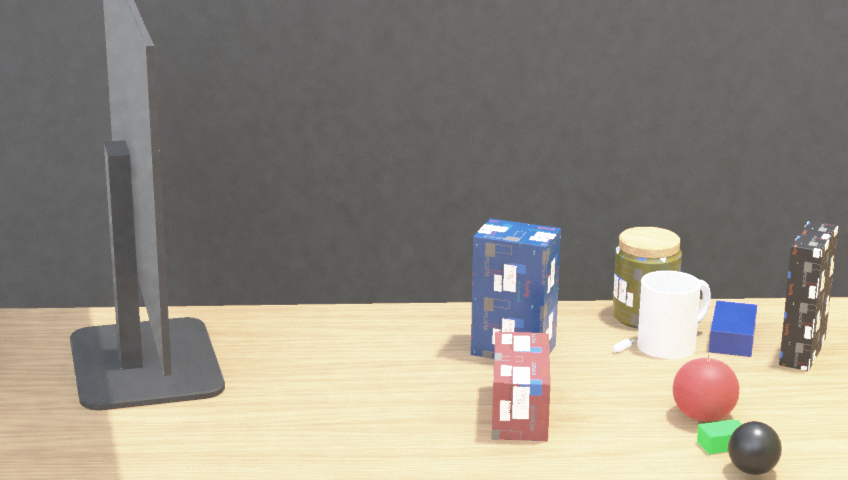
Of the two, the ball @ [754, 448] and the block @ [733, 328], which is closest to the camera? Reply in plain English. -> Checking the ball @ [754, 448] against the block @ [733, 328], the one with less depth is the ball.
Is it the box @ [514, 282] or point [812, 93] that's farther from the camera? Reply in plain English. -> Between point [812, 93] and the box @ [514, 282], the one that lies farther from the camera is point [812, 93].
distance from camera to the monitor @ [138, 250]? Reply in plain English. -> The camera is separated from the monitor @ [138, 250] by 1.85 metres.
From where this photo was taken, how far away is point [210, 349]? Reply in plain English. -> Point [210, 349] sits 1.97 metres from the camera.
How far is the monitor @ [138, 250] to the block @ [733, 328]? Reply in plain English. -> The straight-line distance between the monitor @ [138, 250] and the block @ [733, 328] is 0.74 metres.
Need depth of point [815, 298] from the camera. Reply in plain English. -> The distance from the camera to point [815, 298] is 1.92 metres.
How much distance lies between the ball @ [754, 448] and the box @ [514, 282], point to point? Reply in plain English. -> Going straight from the ball @ [754, 448] to the box @ [514, 282] covers 0.38 metres.
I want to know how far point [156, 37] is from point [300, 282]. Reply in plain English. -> From point [156, 37] to point [300, 282] it is 0.42 metres.
